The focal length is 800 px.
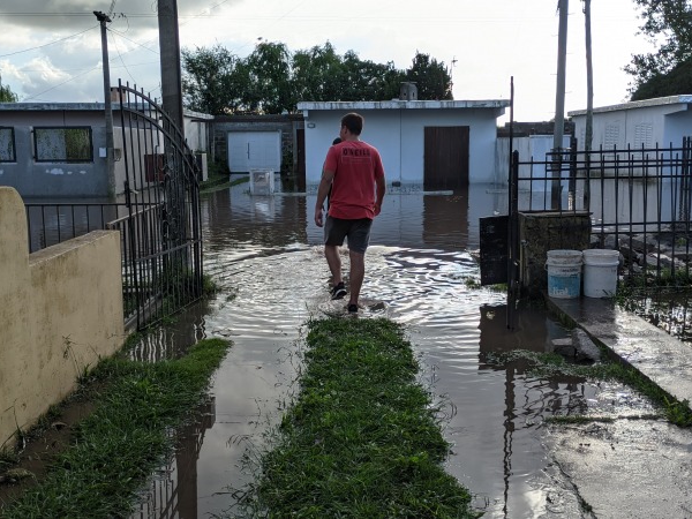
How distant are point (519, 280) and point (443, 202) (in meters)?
13.8

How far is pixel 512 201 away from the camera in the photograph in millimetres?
7220

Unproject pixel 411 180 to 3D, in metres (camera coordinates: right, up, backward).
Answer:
(2.45, 2.97, -30.17)

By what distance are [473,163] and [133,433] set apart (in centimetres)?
2679

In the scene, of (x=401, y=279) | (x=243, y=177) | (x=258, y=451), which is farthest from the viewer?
(x=243, y=177)

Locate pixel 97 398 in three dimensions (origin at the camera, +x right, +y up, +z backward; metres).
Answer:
(-1.62, -0.91, -5.24)

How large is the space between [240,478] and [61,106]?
29.0 meters

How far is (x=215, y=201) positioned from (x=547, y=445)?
63.8 ft

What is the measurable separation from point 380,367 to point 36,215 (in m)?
16.4

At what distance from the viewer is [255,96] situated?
51508mm

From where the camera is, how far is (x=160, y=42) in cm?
946

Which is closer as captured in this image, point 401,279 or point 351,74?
point 401,279

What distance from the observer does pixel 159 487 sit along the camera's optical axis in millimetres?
3997

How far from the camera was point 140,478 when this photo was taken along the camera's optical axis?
4.05m

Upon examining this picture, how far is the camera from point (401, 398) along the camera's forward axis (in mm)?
5070

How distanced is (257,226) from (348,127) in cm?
843

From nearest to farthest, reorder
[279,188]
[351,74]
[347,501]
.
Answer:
[347,501] → [279,188] → [351,74]

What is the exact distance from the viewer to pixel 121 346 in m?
6.46

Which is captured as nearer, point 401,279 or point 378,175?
point 378,175

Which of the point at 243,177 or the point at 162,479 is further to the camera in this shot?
the point at 243,177

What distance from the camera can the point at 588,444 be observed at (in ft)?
14.5

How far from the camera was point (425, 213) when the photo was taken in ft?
61.5

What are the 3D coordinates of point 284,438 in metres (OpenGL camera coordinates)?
(-0.35, -1.01, -4.51)
